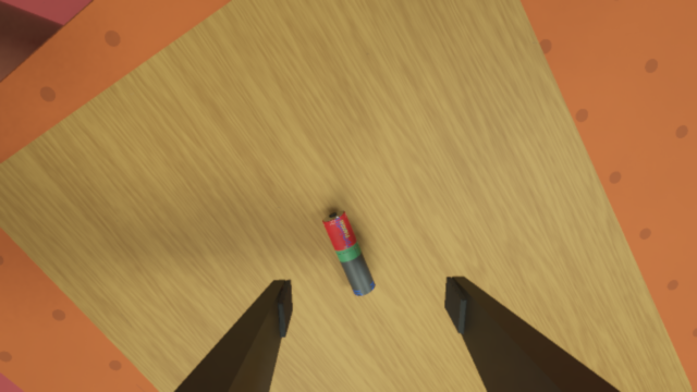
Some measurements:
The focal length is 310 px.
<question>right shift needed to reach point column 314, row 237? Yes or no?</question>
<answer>no</answer>
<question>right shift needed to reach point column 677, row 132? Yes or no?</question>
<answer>yes</answer>
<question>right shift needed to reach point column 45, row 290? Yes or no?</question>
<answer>no</answer>
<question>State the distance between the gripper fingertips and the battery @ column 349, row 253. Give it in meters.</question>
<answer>0.037</answer>
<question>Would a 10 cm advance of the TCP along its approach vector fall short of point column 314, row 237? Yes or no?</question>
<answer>no</answer>
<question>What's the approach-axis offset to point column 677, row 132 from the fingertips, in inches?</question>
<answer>2.4</answer>
